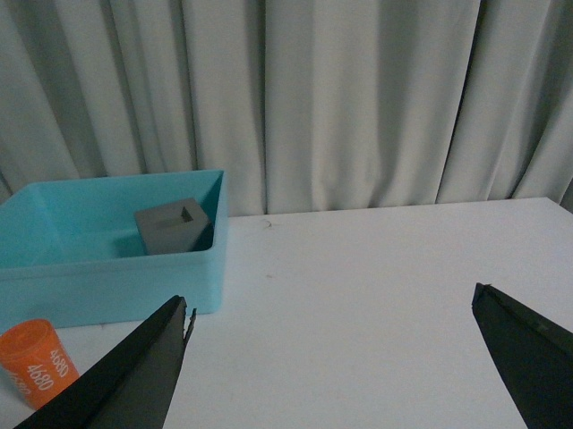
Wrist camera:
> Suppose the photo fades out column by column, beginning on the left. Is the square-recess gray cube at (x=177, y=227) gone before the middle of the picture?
yes
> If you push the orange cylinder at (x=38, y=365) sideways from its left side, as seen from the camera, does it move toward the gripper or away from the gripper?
toward the gripper
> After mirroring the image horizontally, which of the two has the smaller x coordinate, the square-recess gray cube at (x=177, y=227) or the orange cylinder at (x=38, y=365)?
the square-recess gray cube
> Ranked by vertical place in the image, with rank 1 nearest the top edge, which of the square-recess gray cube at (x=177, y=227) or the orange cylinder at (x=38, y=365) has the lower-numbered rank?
the square-recess gray cube
